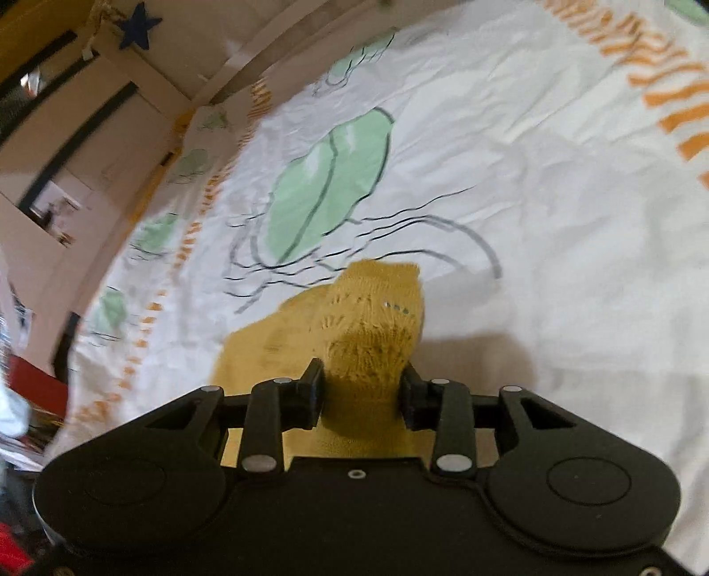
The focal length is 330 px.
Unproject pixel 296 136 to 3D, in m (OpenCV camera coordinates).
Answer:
(-0.119, -0.296, 0.571)

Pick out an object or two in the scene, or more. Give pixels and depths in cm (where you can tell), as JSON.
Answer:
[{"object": "sheet", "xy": [510, 145], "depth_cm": 21.8}, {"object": "dark blue star", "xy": [138, 24]}]

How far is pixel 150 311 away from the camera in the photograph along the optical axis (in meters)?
0.585

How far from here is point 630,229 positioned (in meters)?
0.133

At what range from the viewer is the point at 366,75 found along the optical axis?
1.706 feet

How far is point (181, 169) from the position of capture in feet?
2.805

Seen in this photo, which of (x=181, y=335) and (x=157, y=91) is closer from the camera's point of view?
(x=181, y=335)

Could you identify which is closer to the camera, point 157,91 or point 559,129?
point 559,129

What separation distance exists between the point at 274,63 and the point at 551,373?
1300mm

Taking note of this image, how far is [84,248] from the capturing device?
0.807m

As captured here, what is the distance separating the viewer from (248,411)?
0.253ft

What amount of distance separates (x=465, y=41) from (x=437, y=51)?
0.049m

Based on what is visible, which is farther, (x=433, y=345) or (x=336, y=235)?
(x=336, y=235)

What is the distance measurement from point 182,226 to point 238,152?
251 mm

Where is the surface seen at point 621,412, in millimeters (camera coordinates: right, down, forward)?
(106, 49, 97)

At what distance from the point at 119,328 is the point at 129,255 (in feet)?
0.725

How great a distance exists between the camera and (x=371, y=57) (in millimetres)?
565

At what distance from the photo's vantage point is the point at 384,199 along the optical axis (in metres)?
0.280
